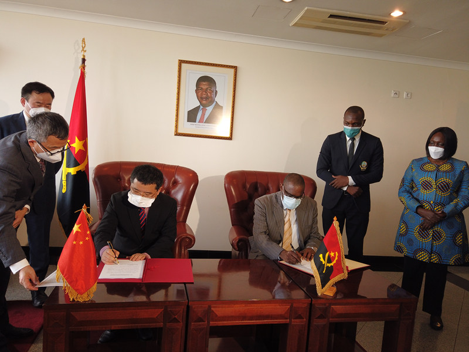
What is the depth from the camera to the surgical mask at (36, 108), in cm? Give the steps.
Opposite edges: (20, 102), (52, 102)
Physical span parallel to the image plane ≈ 21.7 cm
Apparent span = 52 − 20 = 32 px
Focal length ≈ 350 px
Depth = focal length × physical span ÷ apparent span = 350 × 21.7 ÷ 32 = 237.3 cm
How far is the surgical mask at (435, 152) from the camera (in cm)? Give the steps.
Opposite edges: (428, 152), (444, 152)
Physical span parallel to the image plane ≈ 11.8 cm
Apparent span = 444 − 428 = 16 px
Depth = focal length × physical span ÷ apparent span = 350 × 11.8 ÷ 16 = 258.1 cm
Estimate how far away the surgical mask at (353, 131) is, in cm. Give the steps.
Opposite edges: (343, 130), (360, 130)
Physical span parallel to the image plane ≈ 13.9 cm
Apparent span = 360 − 343 = 17 px
Depth = focal length × physical span ÷ apparent span = 350 × 13.9 ÷ 17 = 286.2 cm
